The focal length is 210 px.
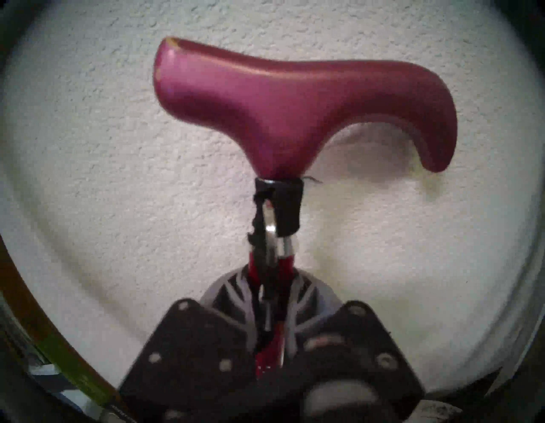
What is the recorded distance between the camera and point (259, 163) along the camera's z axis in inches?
2.73

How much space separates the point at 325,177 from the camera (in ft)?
0.38

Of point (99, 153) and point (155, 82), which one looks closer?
point (155, 82)

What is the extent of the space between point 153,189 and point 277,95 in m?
0.10

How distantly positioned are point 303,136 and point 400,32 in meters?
0.08

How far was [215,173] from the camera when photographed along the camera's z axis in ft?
0.38

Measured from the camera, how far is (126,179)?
0.398 feet

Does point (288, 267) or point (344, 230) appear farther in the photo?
point (344, 230)

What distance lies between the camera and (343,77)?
0.06 m

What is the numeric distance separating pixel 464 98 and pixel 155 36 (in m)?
0.16

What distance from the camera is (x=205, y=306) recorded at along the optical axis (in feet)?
0.26

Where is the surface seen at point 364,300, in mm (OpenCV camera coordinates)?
(76, 74, 161)

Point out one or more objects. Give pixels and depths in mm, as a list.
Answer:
- magenta cane (294, 103): 58 mm

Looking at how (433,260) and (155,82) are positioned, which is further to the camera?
(433,260)

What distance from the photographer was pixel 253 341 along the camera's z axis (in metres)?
0.07

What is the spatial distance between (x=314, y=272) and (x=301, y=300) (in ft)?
0.21

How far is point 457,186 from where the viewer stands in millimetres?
112

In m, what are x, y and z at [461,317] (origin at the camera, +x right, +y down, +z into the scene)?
(0.199, 0.112, 0.173)
